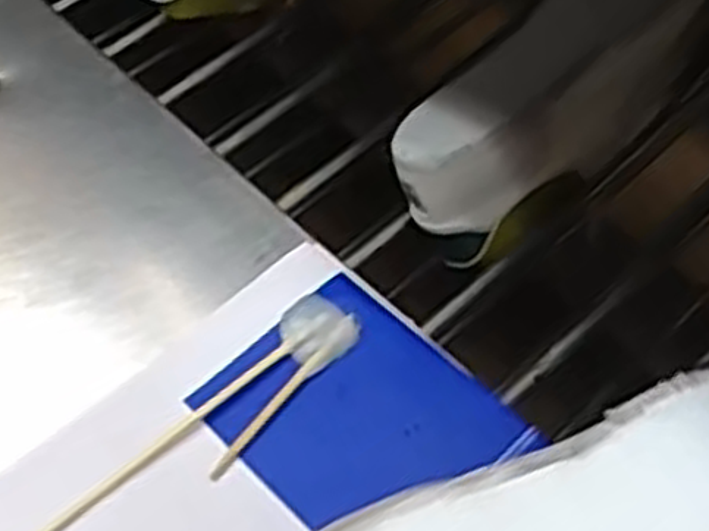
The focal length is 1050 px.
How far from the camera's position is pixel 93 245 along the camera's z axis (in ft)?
1.997

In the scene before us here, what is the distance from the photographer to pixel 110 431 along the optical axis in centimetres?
52.4

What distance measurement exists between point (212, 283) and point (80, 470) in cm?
12.4

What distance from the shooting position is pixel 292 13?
2.546 ft

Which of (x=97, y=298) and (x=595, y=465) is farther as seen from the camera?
(x=97, y=298)

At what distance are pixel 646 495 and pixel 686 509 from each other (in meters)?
0.013

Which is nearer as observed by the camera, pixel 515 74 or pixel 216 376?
pixel 216 376

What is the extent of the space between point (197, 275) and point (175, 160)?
8.8cm

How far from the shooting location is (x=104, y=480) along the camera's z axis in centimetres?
50.6

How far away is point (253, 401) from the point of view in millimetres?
532

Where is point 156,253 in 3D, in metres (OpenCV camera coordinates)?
(-0.112, -0.007, 0.600)

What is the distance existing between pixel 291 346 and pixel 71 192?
0.180 m

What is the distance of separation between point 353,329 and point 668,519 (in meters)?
0.287

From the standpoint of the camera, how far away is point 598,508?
26.9 centimetres

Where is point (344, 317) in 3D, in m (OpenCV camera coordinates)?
(-0.005, 0.027, 0.550)

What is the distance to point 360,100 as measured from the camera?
35.86 inches

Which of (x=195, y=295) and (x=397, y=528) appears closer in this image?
(x=397, y=528)

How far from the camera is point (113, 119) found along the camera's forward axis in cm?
66.2

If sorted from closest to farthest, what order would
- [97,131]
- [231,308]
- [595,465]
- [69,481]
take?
[595,465] → [69,481] → [231,308] → [97,131]

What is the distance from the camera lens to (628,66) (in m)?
0.598

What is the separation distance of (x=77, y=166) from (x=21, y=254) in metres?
0.066

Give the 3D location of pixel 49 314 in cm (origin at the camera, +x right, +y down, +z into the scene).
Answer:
(-16.6, 2.6, 58.3)

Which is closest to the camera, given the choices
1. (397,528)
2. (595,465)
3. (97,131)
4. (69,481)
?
(397,528)
